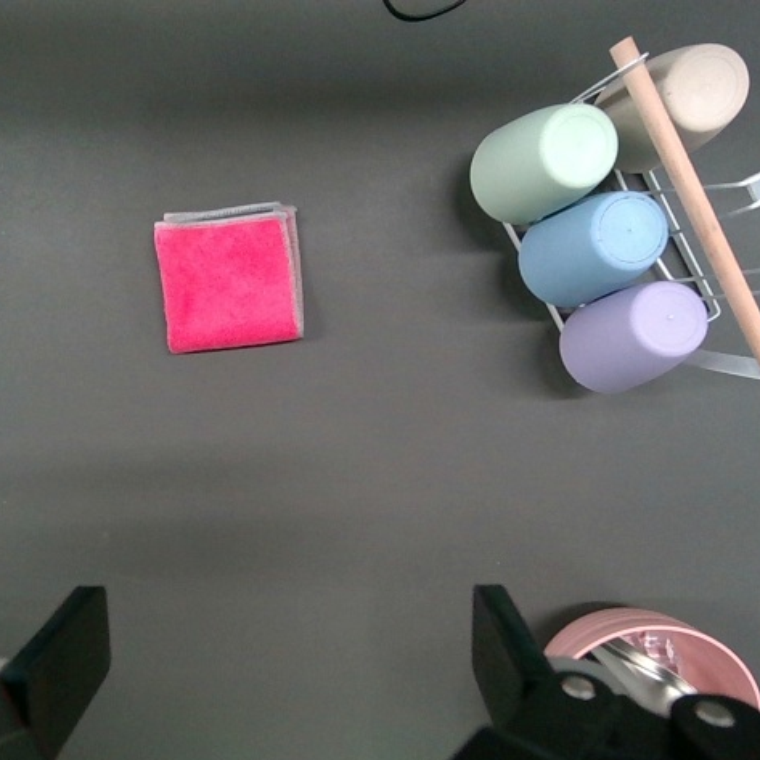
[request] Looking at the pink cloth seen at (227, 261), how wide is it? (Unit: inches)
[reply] The pink cloth seen at (227, 261): about 4.8 in.
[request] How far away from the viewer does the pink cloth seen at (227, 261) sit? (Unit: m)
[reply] About 0.541 m.
